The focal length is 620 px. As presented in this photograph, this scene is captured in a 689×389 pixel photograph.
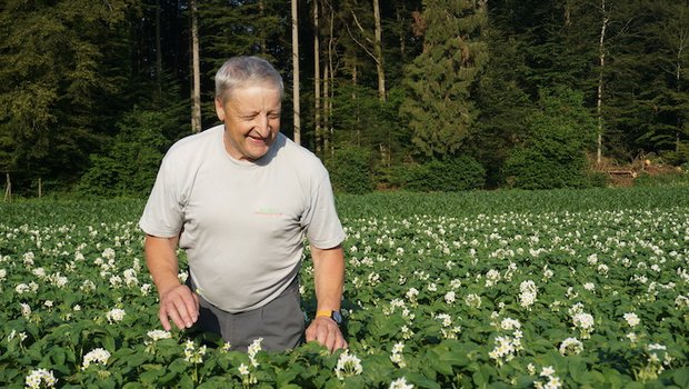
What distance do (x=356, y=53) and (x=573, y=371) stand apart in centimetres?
4435

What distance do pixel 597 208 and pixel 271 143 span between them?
77.9ft

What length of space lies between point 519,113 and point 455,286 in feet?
126

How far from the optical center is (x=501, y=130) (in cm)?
4209

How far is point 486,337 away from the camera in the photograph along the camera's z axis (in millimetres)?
3785

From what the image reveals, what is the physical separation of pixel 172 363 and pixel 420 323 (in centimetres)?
199

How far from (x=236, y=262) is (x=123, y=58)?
36.6 metres

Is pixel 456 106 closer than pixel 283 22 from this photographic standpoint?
Yes

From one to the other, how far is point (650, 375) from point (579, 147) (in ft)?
131

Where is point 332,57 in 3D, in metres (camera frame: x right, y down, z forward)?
(-0.89, -10.45, 47.22)

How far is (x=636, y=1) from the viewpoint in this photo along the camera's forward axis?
52250 mm

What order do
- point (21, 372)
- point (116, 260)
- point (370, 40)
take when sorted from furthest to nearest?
point (370, 40) → point (116, 260) → point (21, 372)

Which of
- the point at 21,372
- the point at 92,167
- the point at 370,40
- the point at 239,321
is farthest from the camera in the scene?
the point at 370,40

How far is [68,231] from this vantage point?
14203 mm

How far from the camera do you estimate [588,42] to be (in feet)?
159

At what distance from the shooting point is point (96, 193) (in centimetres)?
3247

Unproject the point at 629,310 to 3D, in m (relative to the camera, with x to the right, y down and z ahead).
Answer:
(2.35, 0.96, 5.10)

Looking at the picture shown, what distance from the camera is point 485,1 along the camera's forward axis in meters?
45.3

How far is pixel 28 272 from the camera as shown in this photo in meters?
7.74

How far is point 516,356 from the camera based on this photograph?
3166mm

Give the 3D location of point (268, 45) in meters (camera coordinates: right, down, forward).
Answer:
(-6.46, -12.68, 52.59)

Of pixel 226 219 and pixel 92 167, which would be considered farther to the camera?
pixel 92 167

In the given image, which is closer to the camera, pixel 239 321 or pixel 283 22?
pixel 239 321
